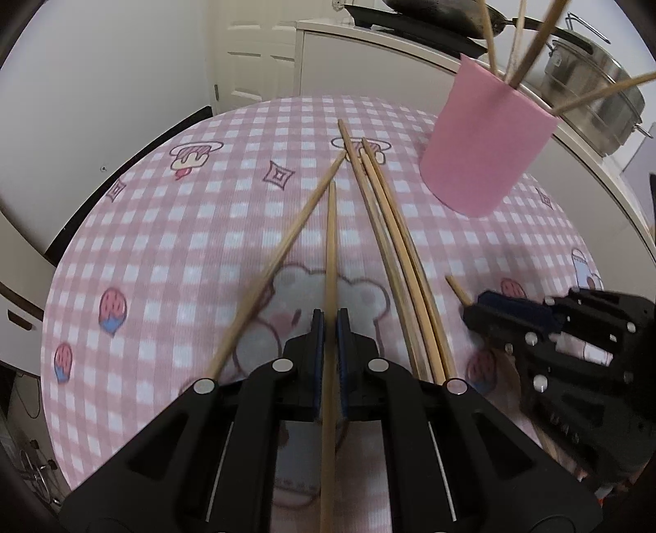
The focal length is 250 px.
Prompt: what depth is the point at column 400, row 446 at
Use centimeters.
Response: 4.5 cm

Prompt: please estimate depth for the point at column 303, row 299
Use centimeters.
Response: 13.4 cm

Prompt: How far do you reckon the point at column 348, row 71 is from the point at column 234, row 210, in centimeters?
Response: 39.4 cm

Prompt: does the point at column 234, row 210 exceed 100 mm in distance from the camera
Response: Yes

